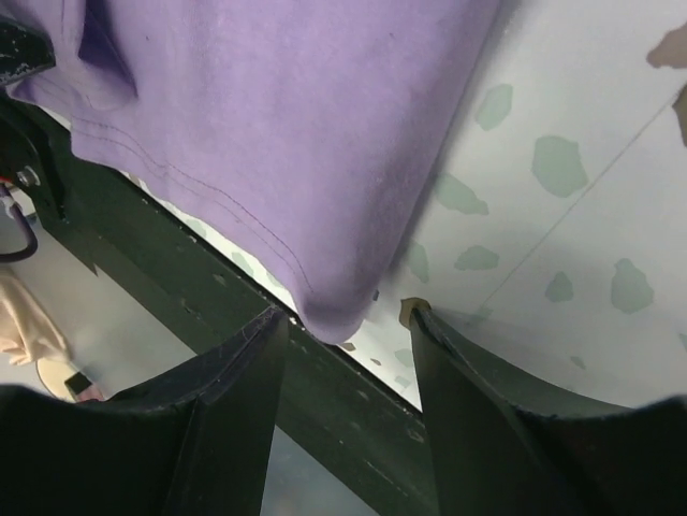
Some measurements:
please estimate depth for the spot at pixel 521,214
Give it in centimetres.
Approximately 10.8 centimetres.

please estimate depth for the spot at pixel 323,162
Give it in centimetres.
Approximately 12.5 centimetres.

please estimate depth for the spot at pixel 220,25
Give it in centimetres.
Approximately 12.5 centimetres.

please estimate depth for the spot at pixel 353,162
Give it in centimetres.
Approximately 11.4 centimetres.

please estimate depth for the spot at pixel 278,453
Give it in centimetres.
Approximately 30.1 centimetres.

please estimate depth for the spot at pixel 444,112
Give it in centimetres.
Approximately 9.8 centimetres.

